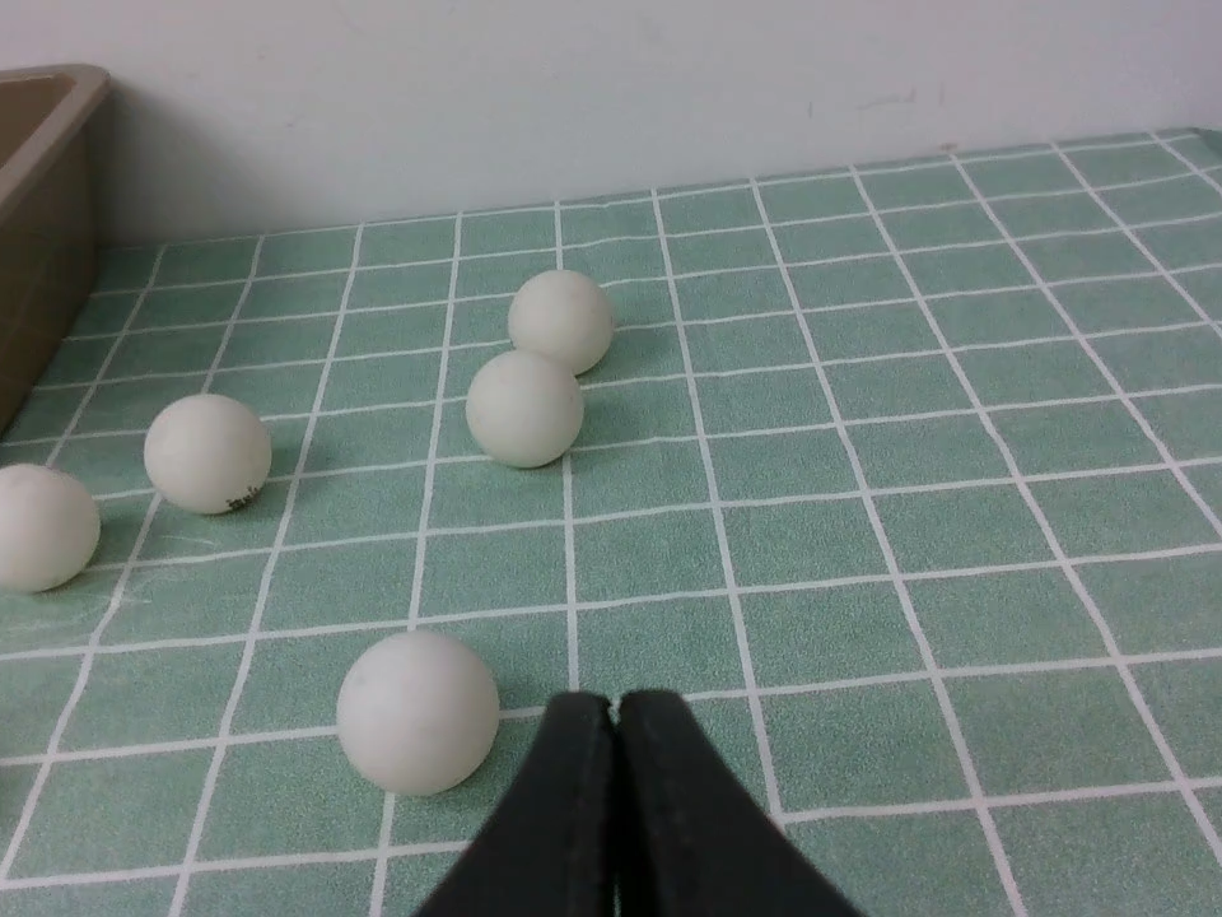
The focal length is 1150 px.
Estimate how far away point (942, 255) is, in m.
0.491
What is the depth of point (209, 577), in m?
0.374
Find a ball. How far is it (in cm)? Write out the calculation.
Pixel: (416, 704)
Opposite edges: (418, 631), (418, 794)
Size in the image = 794 − 631 = 163 px
Actual size ≈ 4.0 cm
Depth = focal length × actual size ÷ size in the image = 1150 × 4.0 ÷ 163 = 28.2 cm
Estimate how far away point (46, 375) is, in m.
0.488
